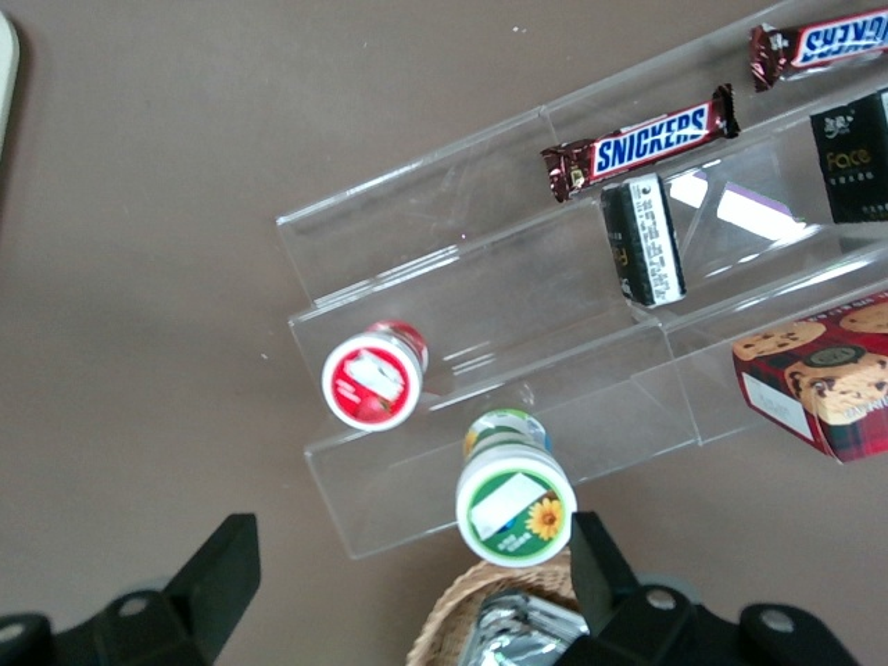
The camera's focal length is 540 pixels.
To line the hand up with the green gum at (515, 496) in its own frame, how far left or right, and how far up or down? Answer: Right: 39 mm, down: 31 mm
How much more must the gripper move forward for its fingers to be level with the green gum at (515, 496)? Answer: 83 mm
